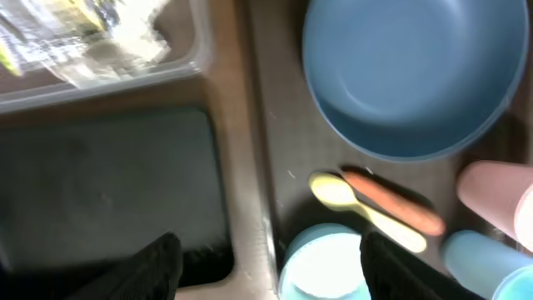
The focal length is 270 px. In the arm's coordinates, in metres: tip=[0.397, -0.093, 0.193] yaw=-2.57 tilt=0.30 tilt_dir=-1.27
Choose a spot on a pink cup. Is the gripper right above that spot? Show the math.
Pink cup: pixel (495, 186)
Spot straight below the gripper: (252, 151)
Error right in the picture ≈ 0.234 m
Error up in the picture ≈ -0.026 m
Picture right, in the arm's axes = (cos(yaw), sin(yaw)) = (cos(-2.57), sin(-2.57)) = (-0.841, -0.541)
Picture up, in the arm's axes = (-sin(yaw), cos(yaw)) = (0.541, -0.841)
Move = error right · picture right + error up · picture up = 0.234 · (-0.841, -0.541) + (-0.026) · (0.541, -0.841) = (-0.211, -0.105) m
New position = tip + move = (0.397, -0.093) + (-0.211, -0.105) = (0.186, -0.198) m
Distance to move = √((-0.211)² + (-0.105)²) = 0.236 m
Lined up (within 0.02 m)? 0.236 ≥ 0.02, so no
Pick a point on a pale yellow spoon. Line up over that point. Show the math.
Pale yellow spoon: pixel (331, 190)
Spot straight below the gripper: (252, 151)
Error right in the picture ≈ 0.087 m
Error up in the picture ≈ -0.042 m
Picture right, in the arm's axes = (cos(yaw), sin(yaw)) = (cos(-2.57), sin(-2.57)) = (-0.841, -0.541)
Picture up, in the arm's axes = (-sin(yaw), cos(yaw)) = (0.541, -0.841)
Move = error right · picture right + error up · picture up = 0.087 · (-0.841, -0.541) + (-0.042) · (0.541, -0.841) = (-0.096, -0.012) m
New position = tip + move = (0.397, -0.093) + (-0.096, -0.012) = (0.301, -0.105) m
Distance to move = √((-0.096)² + (-0.012)²) = 0.097 m
Lined up before the move (within 0.02 m)? 0.097 ≥ 0.02, so no
